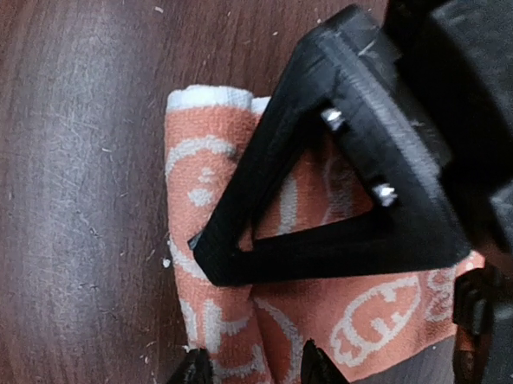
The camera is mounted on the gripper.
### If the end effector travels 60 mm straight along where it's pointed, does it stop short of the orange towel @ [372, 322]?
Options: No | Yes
No

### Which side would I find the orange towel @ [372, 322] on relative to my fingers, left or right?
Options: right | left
right

